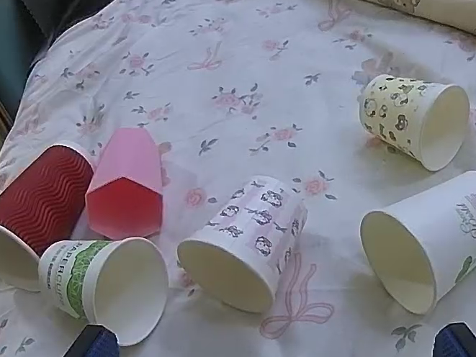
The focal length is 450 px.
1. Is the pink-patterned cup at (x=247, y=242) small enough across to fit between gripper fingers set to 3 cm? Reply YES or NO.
NO
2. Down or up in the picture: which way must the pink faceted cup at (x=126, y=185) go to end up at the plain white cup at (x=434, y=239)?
down
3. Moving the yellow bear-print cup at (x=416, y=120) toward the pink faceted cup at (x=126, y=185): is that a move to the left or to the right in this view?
left
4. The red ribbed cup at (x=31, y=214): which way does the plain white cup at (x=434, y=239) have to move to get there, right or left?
left
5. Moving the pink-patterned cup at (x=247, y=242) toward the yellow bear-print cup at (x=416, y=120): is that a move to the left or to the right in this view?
right
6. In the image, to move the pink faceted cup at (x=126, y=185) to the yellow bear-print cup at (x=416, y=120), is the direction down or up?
up
